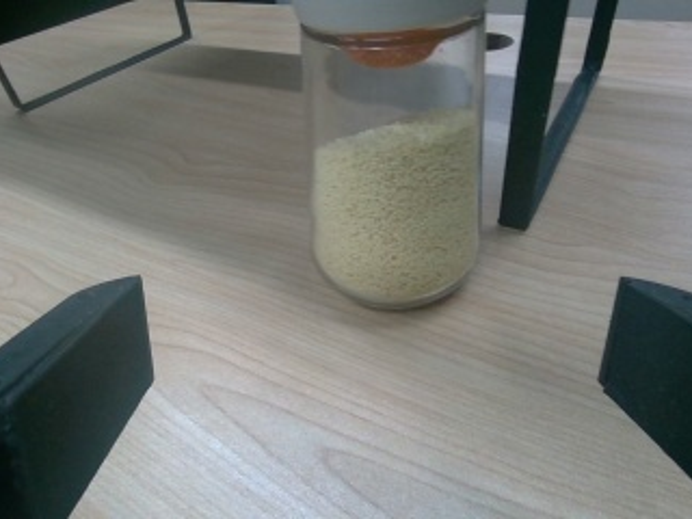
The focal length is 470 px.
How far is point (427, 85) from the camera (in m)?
0.128
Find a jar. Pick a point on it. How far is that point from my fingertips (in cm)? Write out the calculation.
Where the fingertips would meet: at (368, 295), depth ≈ 11.2 cm
Jar: at (392, 50), depth ≈ 12.0 cm
Ahead = object depth - fingertip depth = 12.0 - 11.2 = 0.8 cm
Right of the fingertips ≈ 0.7 cm
Down from the fingertips ≈ -6.2 cm
Straight-line distance = √(ahead² + right² + down²) = √(0.8² + 0.7² + (-6.2)²) = 6.3 cm
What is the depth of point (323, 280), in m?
0.196
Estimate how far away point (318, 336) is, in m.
0.173
